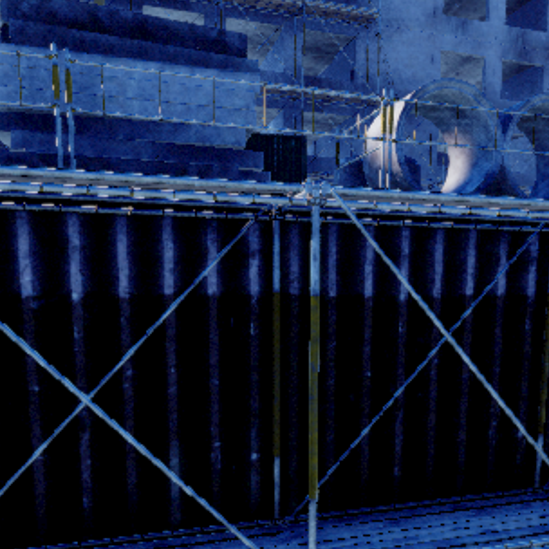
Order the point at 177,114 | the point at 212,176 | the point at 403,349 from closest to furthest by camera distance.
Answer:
the point at 403,349
the point at 212,176
the point at 177,114

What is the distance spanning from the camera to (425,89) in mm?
8274

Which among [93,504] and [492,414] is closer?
[93,504]

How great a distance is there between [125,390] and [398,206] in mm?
3688

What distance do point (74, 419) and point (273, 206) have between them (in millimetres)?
3363

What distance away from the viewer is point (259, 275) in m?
7.13

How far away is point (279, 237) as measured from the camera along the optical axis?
704cm

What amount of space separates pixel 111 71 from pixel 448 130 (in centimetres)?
541

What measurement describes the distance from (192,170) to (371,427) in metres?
4.25

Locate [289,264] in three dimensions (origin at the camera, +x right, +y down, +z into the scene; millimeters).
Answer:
(209, -74, 7218)

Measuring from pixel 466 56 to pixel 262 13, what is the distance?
42.3 feet

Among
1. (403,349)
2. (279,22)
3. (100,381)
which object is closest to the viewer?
(100,381)

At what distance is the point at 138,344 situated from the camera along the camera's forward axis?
21.9ft

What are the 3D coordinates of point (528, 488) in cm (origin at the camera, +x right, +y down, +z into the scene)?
(377, 317, 793)

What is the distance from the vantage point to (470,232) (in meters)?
7.83

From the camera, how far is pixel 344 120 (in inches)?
1397

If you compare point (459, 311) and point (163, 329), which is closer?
point (163, 329)

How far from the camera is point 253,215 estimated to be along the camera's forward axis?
275 inches

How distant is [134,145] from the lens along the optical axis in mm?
10167

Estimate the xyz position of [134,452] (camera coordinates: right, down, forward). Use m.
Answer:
(-1.65, 2.13, 6.72)

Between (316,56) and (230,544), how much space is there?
3481cm

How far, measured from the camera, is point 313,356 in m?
5.55

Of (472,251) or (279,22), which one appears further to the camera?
(279,22)
